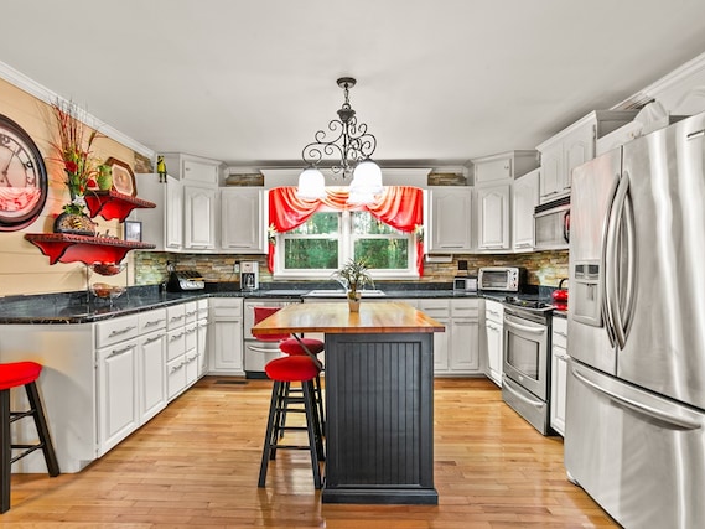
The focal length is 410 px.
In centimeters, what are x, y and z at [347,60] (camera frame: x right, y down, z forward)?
(-3, -119, 237)

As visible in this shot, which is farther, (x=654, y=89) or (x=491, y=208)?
(x=491, y=208)

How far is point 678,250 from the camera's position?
1644 mm

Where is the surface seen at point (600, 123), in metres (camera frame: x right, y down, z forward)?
(1.76, -1.01, 2.98)

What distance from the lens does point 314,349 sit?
2.82 meters

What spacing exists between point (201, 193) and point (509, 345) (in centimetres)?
354

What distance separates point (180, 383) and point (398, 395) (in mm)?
2374

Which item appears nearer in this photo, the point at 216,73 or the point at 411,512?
the point at 411,512

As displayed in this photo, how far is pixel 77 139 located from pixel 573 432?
3.95m

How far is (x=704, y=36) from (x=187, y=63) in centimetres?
282

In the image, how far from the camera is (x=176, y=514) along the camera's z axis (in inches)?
80.2

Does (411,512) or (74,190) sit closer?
(411,512)

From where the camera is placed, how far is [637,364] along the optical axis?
1830 mm

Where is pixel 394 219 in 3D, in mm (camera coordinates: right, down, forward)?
(486, -521, 4798)

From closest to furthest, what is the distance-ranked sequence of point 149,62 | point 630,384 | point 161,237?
point 630,384, point 149,62, point 161,237

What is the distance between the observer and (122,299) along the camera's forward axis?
342cm

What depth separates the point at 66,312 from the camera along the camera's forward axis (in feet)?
8.39

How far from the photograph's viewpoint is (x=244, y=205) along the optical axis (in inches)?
184

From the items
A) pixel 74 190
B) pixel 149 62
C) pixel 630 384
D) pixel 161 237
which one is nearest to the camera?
pixel 630 384

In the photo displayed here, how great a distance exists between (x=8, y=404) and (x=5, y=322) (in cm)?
49

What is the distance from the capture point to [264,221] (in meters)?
4.68

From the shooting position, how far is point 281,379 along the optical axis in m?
2.29

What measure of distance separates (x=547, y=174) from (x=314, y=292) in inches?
101
